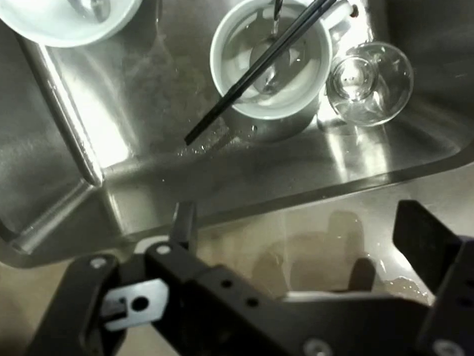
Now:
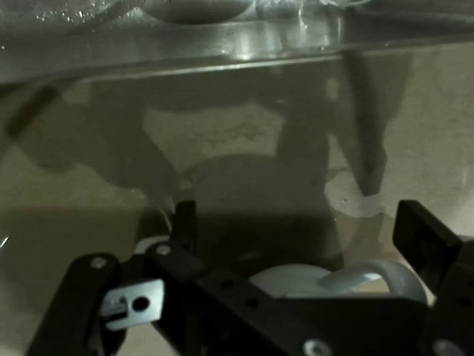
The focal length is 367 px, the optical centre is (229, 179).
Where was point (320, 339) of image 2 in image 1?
on the gripper
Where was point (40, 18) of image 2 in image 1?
[180, 154]
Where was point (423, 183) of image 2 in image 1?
hidden
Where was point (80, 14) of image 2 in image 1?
[202, 147]
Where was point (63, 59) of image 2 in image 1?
[195, 177]
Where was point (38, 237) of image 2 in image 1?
hidden
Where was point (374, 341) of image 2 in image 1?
on the gripper
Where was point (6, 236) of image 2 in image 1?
hidden
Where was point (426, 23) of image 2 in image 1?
[427, 140]
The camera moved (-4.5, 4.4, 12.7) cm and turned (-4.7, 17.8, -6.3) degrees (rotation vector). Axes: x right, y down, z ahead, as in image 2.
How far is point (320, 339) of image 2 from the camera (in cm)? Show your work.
Same point in image 1: it moves with the camera, so can't triangulate
Estimated depth ≈ 7.3 cm
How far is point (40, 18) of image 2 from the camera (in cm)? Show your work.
Same point in image 1: (180, 154)
Lens distortion: small
Without the rotation = (180, 154) rotated by (4.7, -17.8, 6.3) degrees = (59, 107)
Disparity in y = 107 − 18 = 89 px
Pixels from centre = 107 − 179 = -72 px
Depth = (focal length × move down − pixels from centre × move ahead) / disparity = (367 × 4.4 − (-72) × 12.7) / 89 = (1614.8 − (-914.4)) / 89 = 2529.2 / 89 = 28.4 cm
